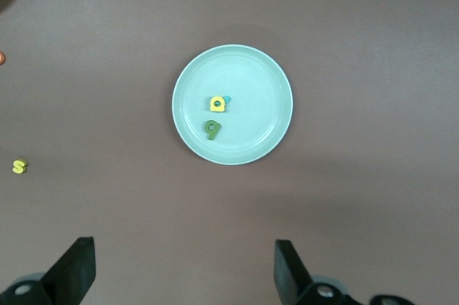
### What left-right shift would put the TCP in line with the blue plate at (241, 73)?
For the blue plate: 2.8 inches right.

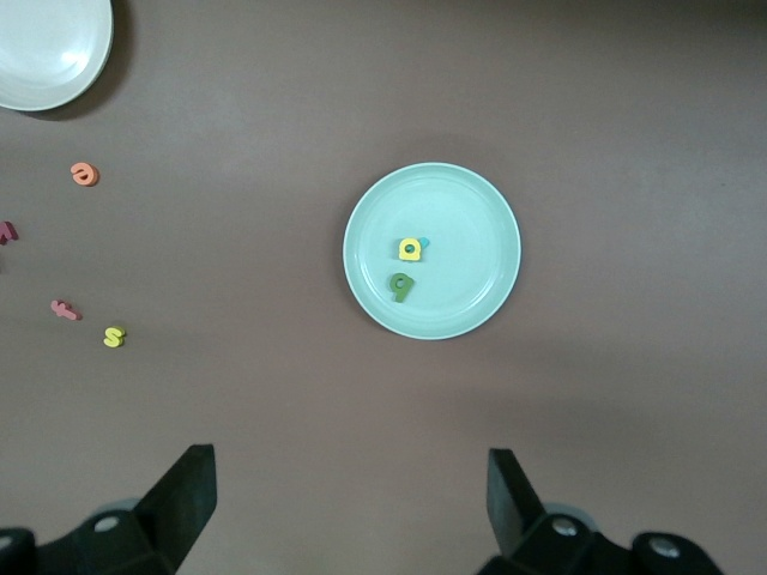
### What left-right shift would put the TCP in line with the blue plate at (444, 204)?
For the blue plate: 3.1 inches right.

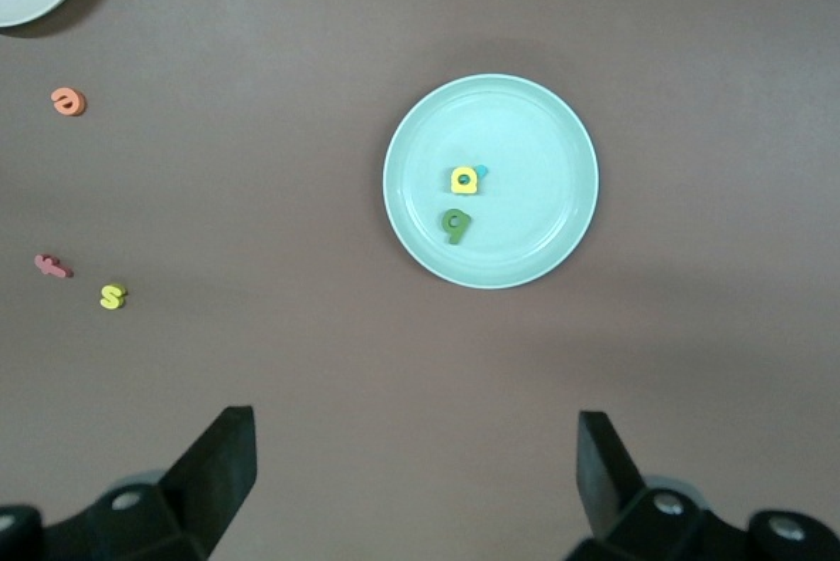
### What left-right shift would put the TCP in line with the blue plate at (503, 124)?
For the blue plate: 2.2 inches right.

